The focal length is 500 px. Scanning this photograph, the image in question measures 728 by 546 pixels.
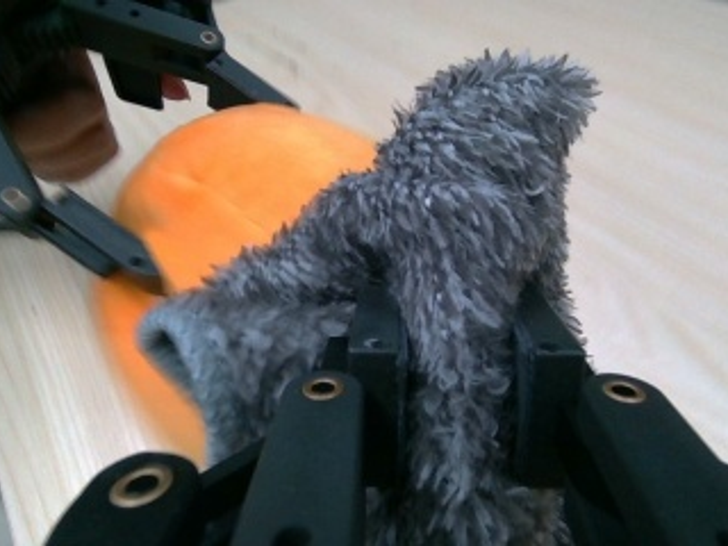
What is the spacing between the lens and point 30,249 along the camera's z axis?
11.46 inches

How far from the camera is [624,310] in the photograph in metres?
0.217

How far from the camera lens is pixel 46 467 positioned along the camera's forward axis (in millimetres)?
202

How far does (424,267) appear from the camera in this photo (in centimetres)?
8.2

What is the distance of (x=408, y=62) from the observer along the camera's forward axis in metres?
0.392

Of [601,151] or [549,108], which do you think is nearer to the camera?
[549,108]

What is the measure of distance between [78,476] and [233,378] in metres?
0.148

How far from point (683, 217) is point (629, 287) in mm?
62

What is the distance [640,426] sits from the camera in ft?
0.194

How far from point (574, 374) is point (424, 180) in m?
0.039

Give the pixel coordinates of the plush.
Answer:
(233,171)

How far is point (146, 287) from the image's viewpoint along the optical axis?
153mm

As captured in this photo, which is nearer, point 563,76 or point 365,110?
point 563,76

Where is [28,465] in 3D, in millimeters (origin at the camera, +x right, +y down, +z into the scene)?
(-133, 76, 204)

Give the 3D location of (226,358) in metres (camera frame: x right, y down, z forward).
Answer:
(-0.025, 0.016, 0.094)

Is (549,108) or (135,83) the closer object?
(549,108)

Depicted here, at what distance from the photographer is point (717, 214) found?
24.7 centimetres

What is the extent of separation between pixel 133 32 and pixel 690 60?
377 millimetres
